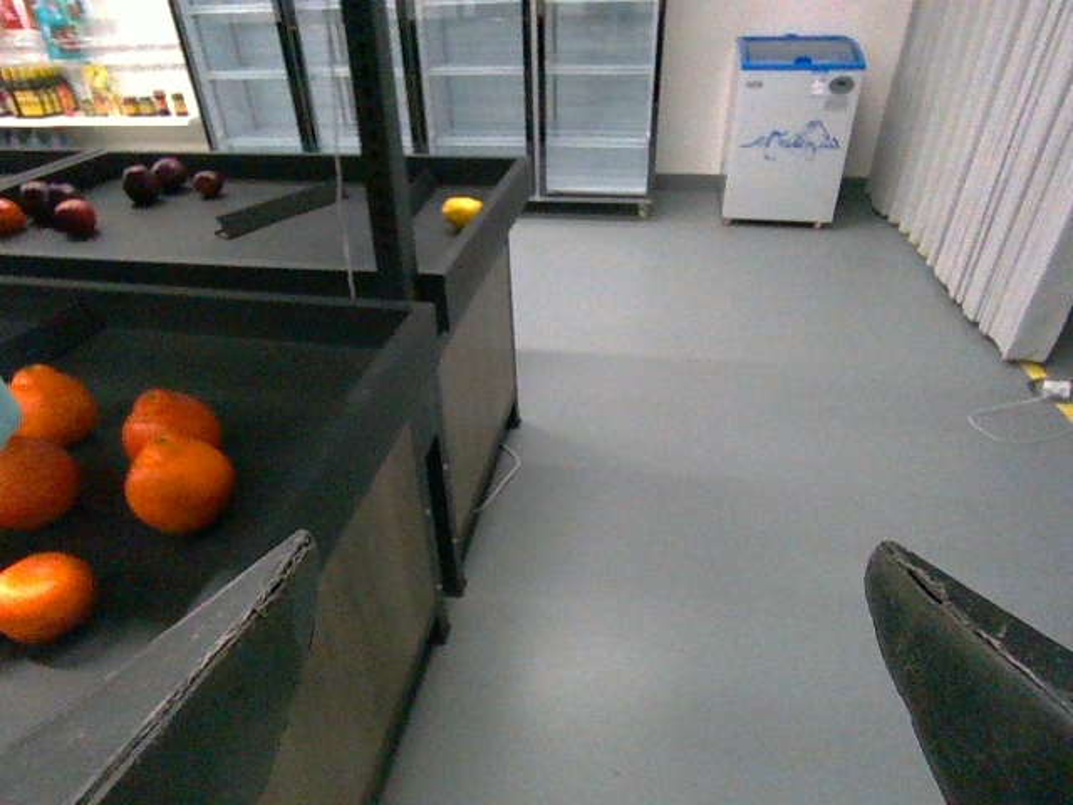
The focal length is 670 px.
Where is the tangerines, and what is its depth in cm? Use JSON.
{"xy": [176, 478], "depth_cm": 65.3}
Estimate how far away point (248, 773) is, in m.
0.08
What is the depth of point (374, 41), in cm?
81.8
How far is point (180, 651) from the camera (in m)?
0.07
